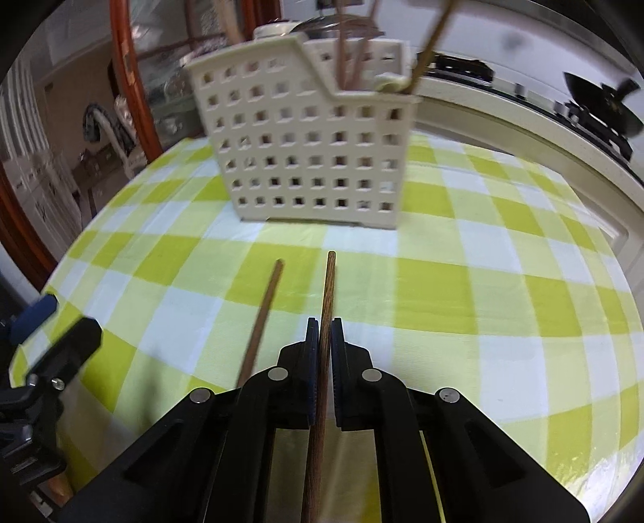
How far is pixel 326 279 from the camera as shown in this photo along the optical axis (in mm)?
164

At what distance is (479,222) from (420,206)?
0.061 meters

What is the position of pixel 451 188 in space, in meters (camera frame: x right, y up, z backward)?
(0.139, 0.085, -0.237)

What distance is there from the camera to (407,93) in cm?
10.8

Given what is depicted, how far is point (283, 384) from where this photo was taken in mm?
74

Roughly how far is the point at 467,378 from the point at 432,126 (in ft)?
1.602

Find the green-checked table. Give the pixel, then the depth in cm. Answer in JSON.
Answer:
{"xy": [503, 282], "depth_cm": 15.4}

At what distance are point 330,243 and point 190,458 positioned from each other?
16.8 centimetres

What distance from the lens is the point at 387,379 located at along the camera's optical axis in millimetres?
76

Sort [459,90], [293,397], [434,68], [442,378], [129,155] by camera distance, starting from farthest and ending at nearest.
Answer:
[129,155], [434,68], [459,90], [442,378], [293,397]

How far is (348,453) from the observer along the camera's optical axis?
3.79 inches

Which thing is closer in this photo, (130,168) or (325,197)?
(325,197)

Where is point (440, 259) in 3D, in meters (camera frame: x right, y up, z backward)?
(0.088, 0.005, -0.173)

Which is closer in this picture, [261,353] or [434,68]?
[261,353]

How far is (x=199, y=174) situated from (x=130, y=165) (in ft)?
6.590

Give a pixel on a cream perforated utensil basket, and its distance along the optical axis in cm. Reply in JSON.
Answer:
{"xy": [306, 149], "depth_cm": 15.2}

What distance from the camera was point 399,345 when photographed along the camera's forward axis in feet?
0.437

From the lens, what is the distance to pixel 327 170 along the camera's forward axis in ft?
0.532

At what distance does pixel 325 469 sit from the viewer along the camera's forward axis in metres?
0.091
